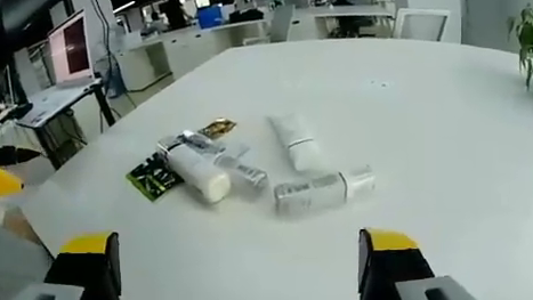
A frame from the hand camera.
Is the white bottle at (200, 172)'s width bigger than 30 millimeters? Yes or no?
Answer:
Yes.
Camera distance of the white bottle at (200, 172)? [millimetres] Number only.
Answer:
313
